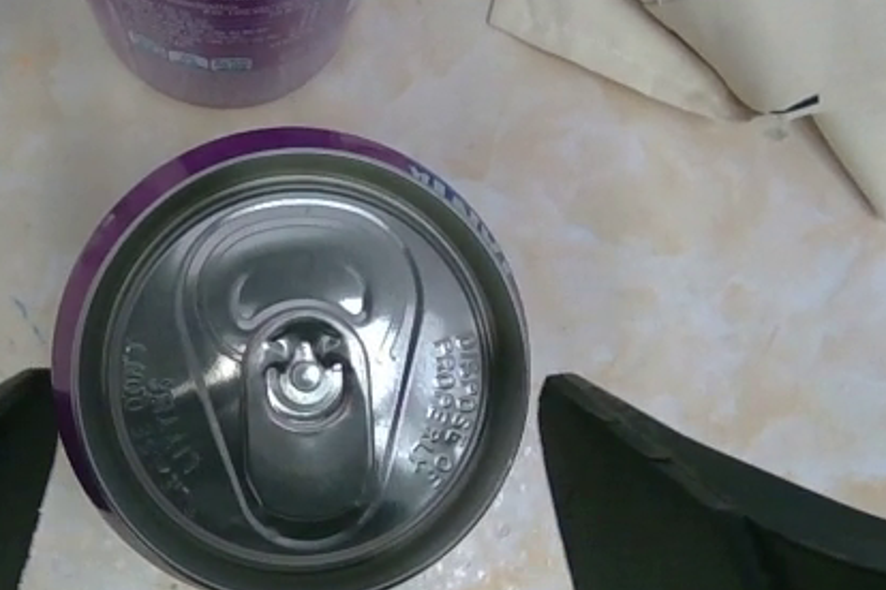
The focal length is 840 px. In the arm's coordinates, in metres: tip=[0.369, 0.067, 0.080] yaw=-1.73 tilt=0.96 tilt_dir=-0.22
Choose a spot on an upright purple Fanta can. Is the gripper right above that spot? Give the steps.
Upright purple Fanta can: at (292, 366)
Where the gripper would land: (301, 396)
Gap right in the image ≈ -0.004 m
Gap up in the image ≈ 0.005 m
Image right, in the arm's axes = (cos(yaw), sin(yaw)) = (cos(-1.73), sin(-1.73)) = (-0.159, -0.987)
Image up, in the arm's axes = (-sin(yaw), cos(yaw)) = (0.987, -0.159)
Move = gap right × image right + gap up × image up = -0.004 × (-0.159, -0.987) + 0.005 × (0.987, -0.159) = (0.006, 0.003) m
Goal = tip + move = (0.369, 0.067) + (0.006, 0.003) = (0.375, 0.070) m
Distance to move = √(0.006² + 0.003²) = 0.007 m
Lined up (within 0.02 m)? 0.007 < 0.02, so yes
